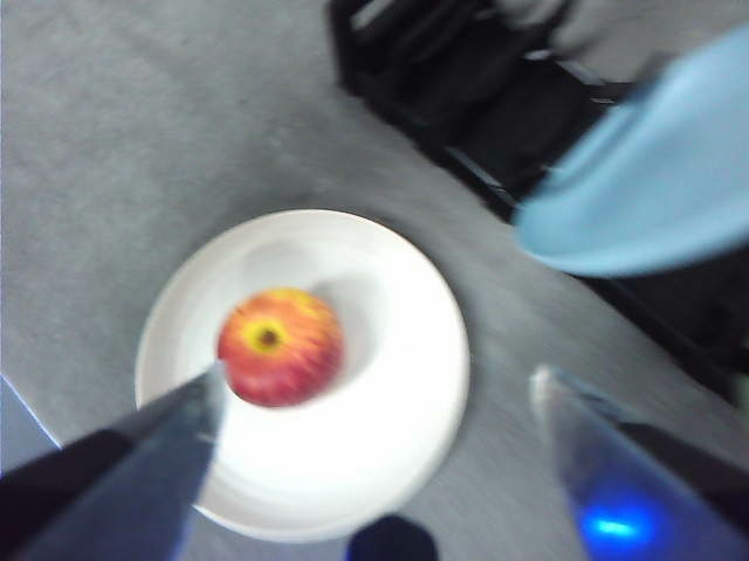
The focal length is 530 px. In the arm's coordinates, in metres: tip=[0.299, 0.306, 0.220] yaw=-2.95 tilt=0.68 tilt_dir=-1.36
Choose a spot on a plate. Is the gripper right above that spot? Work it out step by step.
Plate: pixel (306, 472)
Spot straight below the gripper: (384, 421)
Gap right in the image ≈ -0.048 m
Gap up in the image ≈ -0.031 m
Image right, in the arm's axes = (cos(yaw), sin(yaw)) = (cos(-2.95), sin(-2.95)) = (-0.982, -0.190)
Image up, in the arm's axes = (-sin(yaw), cos(yaw)) = (0.190, -0.982)
Move = gap right × image right + gap up × image up = -0.048 × (-0.982, -0.190) + (-0.031) × (0.190, -0.982) = (0.041, 0.040) m
Goal = tip + move = (0.299, 0.306) + (0.041, 0.040) = (0.340, 0.346) m
Length of the move = √(0.041² + 0.040²) = 0.057 m
Lined up (within 0.02 m)? 0.057 ≥ 0.02, so no
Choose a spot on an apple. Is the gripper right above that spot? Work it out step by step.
Apple: pixel (282, 338)
Spot straight below the gripper: (384, 421)
Gap right in the image ≈ -0.055 m
Gap up in the image ≈ 0.038 m
Image right, in the arm's axes = (cos(yaw), sin(yaw)) = (cos(-2.95), sin(-2.95)) = (-0.982, -0.190)
Image up, in the arm's axes = (-sin(yaw), cos(yaw)) = (0.190, -0.982)
Move = gap right × image right + gap up × image up = -0.055 × (-0.982, -0.190) + 0.038 × (0.190, -0.982) = (0.061, -0.027) m
Goal = tip + move = (0.299, 0.306) + (0.061, -0.027) = (0.360, 0.279) m
Length of the move = √(0.061² + (-0.027)²) = 0.067 m
Lined up (within 0.02 m)? 0.067 ≥ 0.02, so no
